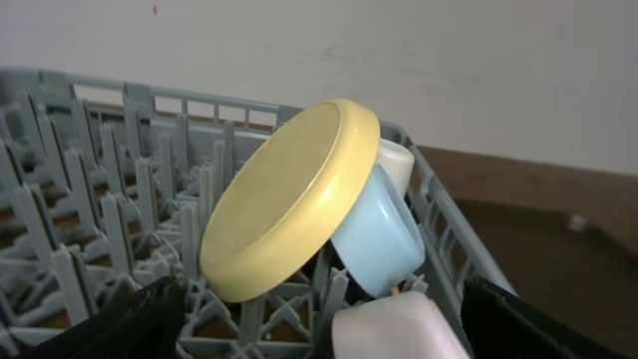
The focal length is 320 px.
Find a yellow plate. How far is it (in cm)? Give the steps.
Location: (286, 200)
Opposite edges: (215, 290), (362, 106)
Size in pixels = √((362 − 215)² + (290 − 106)²) = 236 px
True size ≈ 15.8 cm
Distance from the camera = focal length × true size / size in pixels = 320 × 15.8 / 236 = 21.4 cm
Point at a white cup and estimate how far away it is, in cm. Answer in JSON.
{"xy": [395, 158], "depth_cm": 33.7}
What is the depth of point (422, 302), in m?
0.160
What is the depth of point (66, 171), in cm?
32.8
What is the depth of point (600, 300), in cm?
35.2
